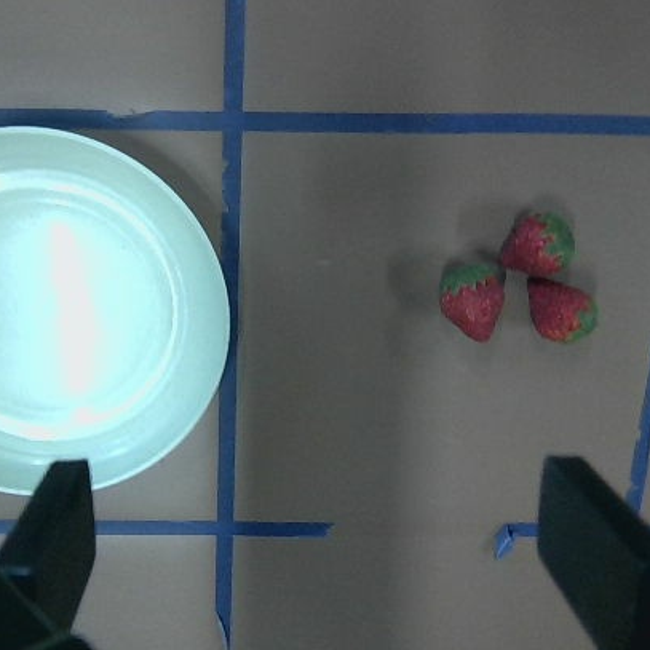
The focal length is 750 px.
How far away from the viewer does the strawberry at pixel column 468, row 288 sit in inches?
15 in
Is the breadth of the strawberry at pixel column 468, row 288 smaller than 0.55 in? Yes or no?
No
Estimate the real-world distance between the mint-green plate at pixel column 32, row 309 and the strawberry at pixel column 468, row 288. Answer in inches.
9 in
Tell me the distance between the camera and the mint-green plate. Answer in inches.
16 in
